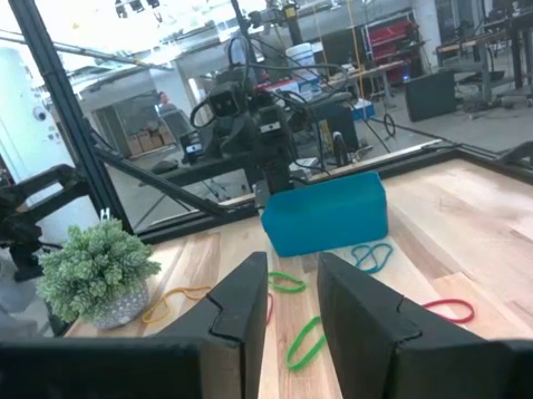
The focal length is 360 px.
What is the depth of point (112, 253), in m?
0.466
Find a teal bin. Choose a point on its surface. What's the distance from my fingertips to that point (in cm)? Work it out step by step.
Where the fingertips would meet: at (294, 264), depth ≈ 10.9 cm
Teal bin: at (322, 216), depth ≈ 51.1 cm
Forward = object depth − fingertip depth = 51.1 − 10.9 = 40.2 cm
Right of the fingertips ≈ 7.8 cm
Down from the fingertips ≈ 0.1 cm
Distance = √(forward² + right² + down²) = √(40.2² + 7.8² + 0.1²) = 40.9 cm
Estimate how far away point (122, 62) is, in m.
3.800
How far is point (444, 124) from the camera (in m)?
4.327
